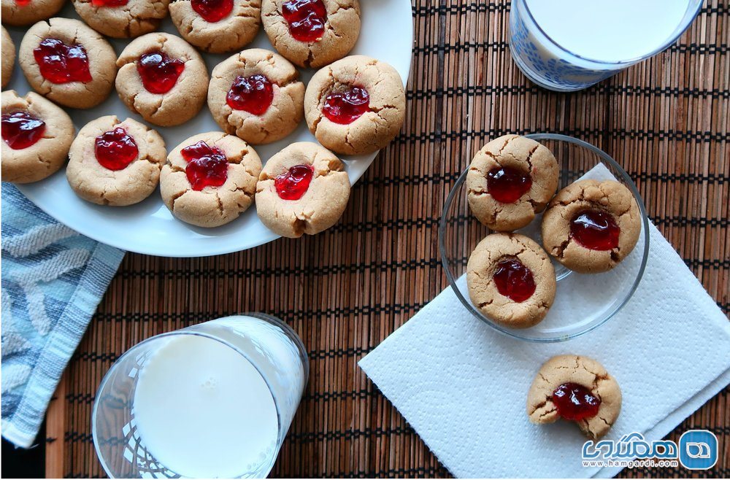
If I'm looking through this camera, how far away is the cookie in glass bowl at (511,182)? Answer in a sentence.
It's roughly 0.354 meters from the lens.
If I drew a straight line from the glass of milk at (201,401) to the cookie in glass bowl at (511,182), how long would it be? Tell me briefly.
About 0.173 meters apart.
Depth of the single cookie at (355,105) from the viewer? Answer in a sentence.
It's 0.351 meters away.
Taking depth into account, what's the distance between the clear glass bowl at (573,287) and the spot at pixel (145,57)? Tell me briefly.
Estimated: 0.230 meters.
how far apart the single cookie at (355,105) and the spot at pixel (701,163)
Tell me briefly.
0.178 meters or so.
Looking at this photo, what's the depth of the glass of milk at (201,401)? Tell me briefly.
0.345 meters or so.
